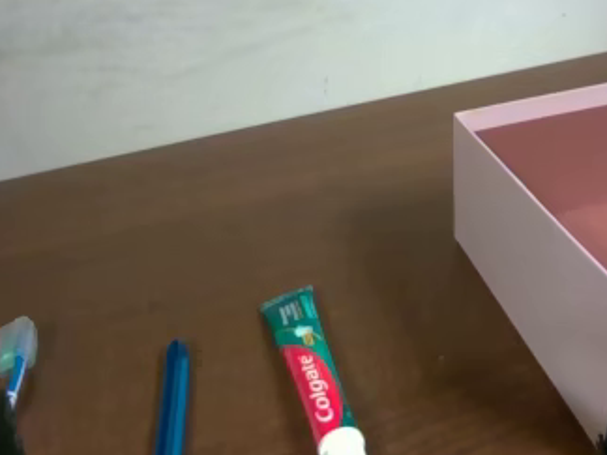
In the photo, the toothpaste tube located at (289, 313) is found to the left of the gripper.
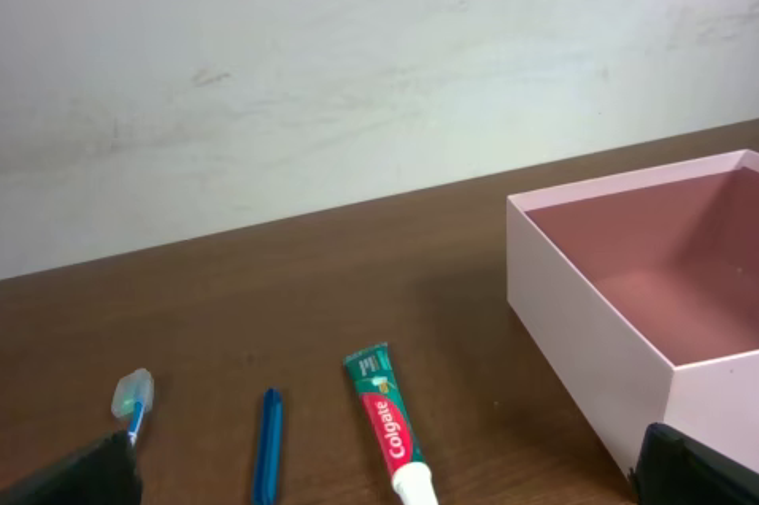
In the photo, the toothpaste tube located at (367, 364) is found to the left of the gripper.
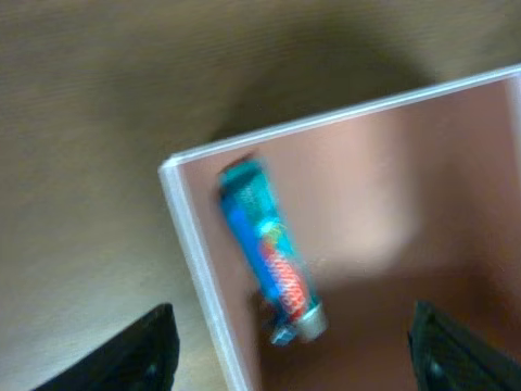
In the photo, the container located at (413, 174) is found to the right of the gripper.
